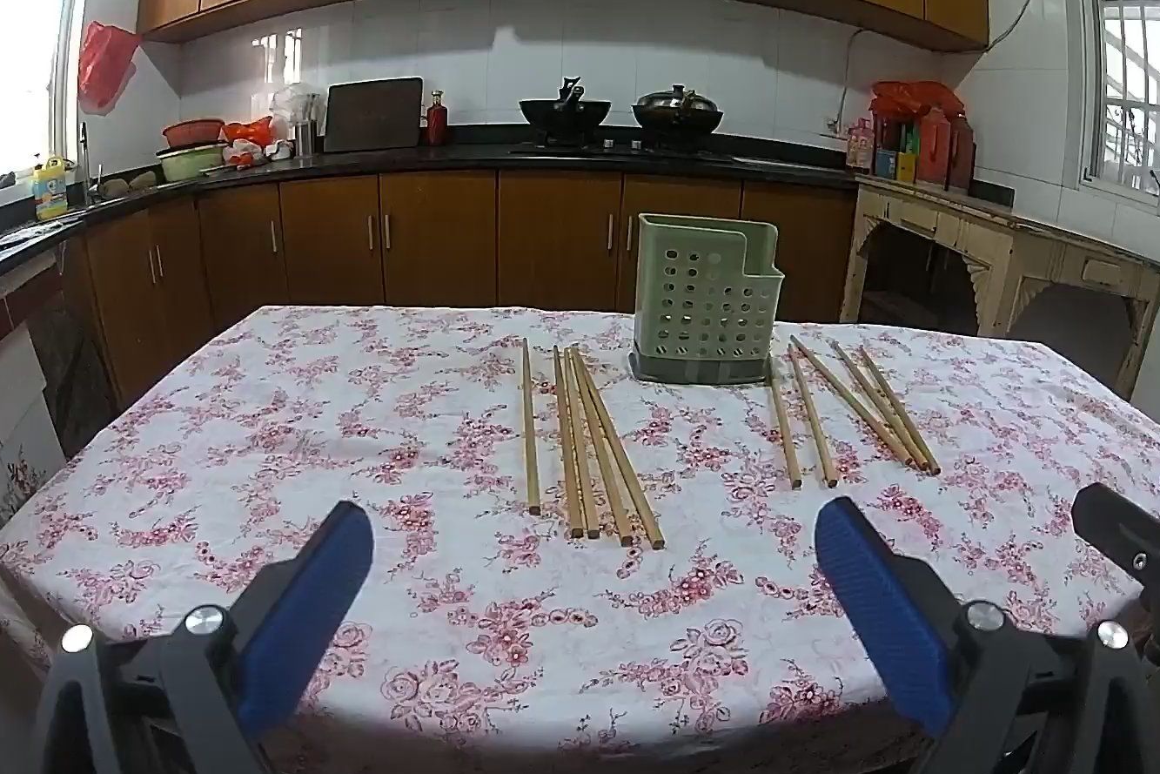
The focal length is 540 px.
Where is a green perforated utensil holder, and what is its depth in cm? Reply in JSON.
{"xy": [706, 300], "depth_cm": 46.0}
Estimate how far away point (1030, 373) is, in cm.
56.7
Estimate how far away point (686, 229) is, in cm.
43.2
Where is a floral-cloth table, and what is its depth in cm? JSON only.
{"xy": [469, 627], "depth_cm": 23.2}
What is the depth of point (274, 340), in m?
0.523
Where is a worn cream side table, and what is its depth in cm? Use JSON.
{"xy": [1000, 252], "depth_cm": 88.4}
